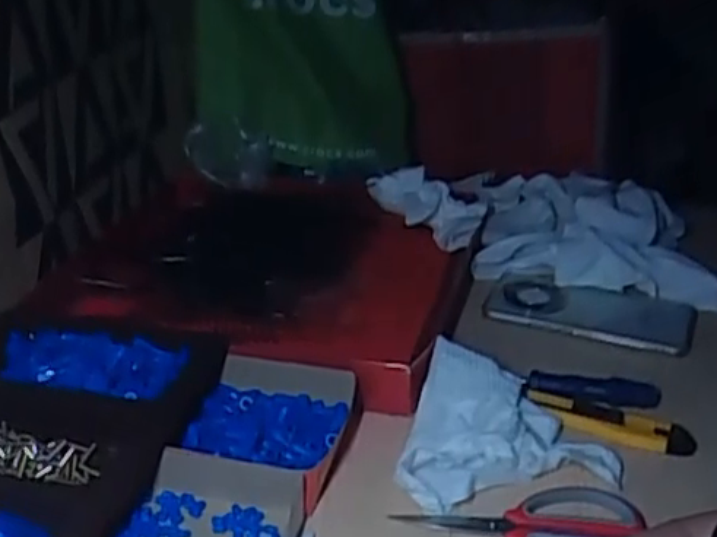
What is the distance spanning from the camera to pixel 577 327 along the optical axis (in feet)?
2.529

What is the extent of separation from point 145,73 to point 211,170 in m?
0.135

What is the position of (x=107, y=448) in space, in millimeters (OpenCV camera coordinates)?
(-171, 123, 576)

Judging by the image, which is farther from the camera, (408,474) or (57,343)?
(57,343)

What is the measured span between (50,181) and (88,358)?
18.0cm

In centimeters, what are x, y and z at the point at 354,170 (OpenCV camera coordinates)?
(-0.5, -11.2, 98.1)

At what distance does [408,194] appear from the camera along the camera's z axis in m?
0.914

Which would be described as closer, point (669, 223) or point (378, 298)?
point (378, 298)

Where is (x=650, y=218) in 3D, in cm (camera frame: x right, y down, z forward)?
(28.5, -4.9, 86.9)

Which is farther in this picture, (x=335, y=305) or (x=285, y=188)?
(x=285, y=188)

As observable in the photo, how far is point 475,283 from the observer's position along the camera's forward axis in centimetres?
83.6

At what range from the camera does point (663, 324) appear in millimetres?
782

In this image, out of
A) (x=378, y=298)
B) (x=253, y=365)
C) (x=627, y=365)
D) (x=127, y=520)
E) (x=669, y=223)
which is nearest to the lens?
(x=127, y=520)

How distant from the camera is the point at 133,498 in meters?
0.542

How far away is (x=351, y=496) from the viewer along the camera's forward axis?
55.2 cm

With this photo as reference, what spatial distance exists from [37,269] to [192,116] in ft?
0.889

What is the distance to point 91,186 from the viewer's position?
31.36 inches

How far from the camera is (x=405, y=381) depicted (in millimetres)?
627

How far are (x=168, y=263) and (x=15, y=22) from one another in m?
0.253

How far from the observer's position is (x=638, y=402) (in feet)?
2.168

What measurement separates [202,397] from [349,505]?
13.9 centimetres

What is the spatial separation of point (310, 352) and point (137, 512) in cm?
24.5

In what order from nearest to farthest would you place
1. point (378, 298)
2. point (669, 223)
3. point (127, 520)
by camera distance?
point (127, 520), point (378, 298), point (669, 223)
